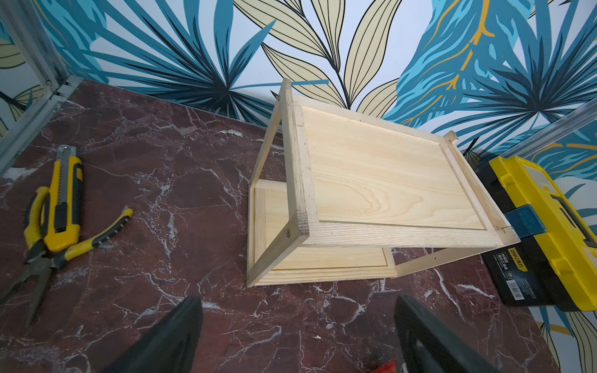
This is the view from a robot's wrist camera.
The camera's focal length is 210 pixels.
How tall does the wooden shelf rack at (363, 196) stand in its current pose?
approx. 230 mm

